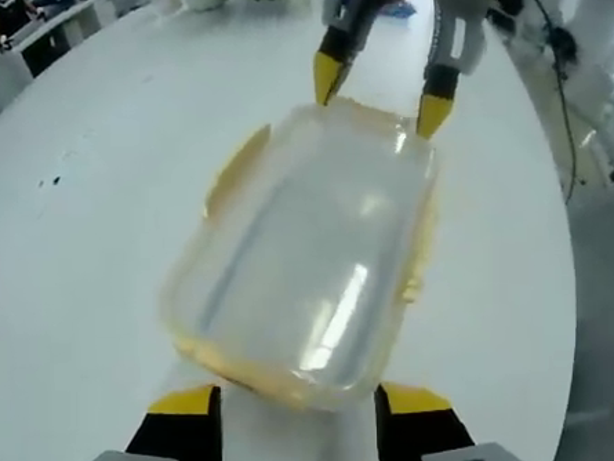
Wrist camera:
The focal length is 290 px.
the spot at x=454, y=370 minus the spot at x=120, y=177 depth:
-8.1 cm.
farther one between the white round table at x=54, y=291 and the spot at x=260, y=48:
The spot at x=260, y=48.
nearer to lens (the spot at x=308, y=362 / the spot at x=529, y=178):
The spot at x=308, y=362.
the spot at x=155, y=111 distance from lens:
30.7 cm.
